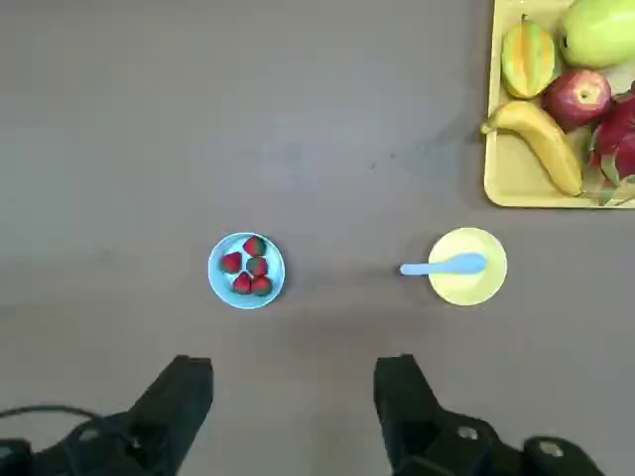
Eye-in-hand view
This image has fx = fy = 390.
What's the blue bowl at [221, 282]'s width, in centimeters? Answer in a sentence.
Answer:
Edge to edge, the blue bowl at [221, 282] spans 11.7 centimeters.
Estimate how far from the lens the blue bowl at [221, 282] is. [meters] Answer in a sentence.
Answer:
Measured from the camera, the blue bowl at [221, 282] is 0.611 meters away.
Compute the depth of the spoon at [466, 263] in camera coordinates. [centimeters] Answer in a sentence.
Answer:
From the viewpoint of this photo, the spoon at [466, 263] is 60.2 centimeters away.
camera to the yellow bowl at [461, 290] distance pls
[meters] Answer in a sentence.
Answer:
Along the camera's viewing axis, the yellow bowl at [461, 290] is 0.609 meters out.
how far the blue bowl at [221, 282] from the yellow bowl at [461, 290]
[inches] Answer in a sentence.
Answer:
The blue bowl at [221, 282] and the yellow bowl at [461, 290] sit about 15.0 inches from each other.
